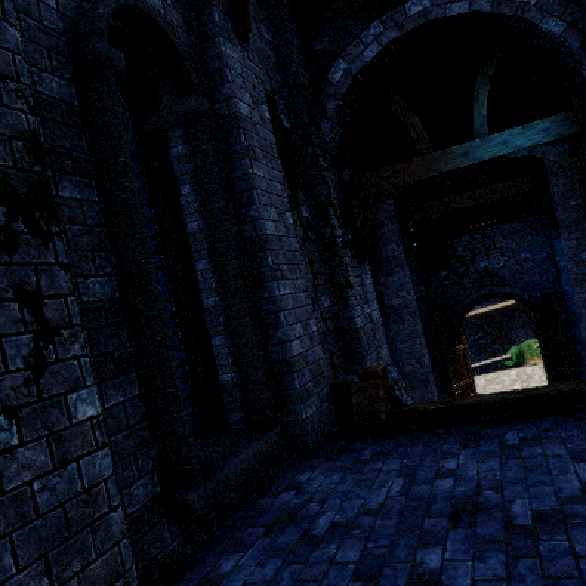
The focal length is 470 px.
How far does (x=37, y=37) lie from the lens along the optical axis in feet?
11.7

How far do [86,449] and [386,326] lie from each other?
497 inches

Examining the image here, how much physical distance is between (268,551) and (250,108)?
495 centimetres

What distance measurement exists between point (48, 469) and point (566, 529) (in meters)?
3.06

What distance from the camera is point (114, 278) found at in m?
3.71

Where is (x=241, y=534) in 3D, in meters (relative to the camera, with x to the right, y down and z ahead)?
(-0.40, 1.99, 3.93)

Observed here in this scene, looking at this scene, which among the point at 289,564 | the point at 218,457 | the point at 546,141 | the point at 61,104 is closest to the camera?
the point at 289,564

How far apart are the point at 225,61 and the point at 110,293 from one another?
352 centimetres

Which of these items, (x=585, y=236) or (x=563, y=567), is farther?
(x=585, y=236)

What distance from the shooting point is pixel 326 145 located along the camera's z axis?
854 centimetres

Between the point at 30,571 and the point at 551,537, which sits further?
the point at 551,537

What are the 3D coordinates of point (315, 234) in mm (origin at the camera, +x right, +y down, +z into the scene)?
(430, -1013, 8208)

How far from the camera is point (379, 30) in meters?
8.02

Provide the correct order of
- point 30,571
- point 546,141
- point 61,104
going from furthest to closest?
point 546,141, point 61,104, point 30,571

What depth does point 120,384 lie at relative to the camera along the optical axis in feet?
11.6

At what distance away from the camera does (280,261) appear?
5873 millimetres

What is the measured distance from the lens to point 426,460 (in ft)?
14.8

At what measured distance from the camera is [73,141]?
12.0 feet

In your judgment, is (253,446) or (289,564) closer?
(289,564)

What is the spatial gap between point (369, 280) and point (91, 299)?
23.0ft

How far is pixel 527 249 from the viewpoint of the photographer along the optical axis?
15.7m

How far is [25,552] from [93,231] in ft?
6.96

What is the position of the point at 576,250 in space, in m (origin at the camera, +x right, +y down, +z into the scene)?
(7.71, -1.14, 12.29)
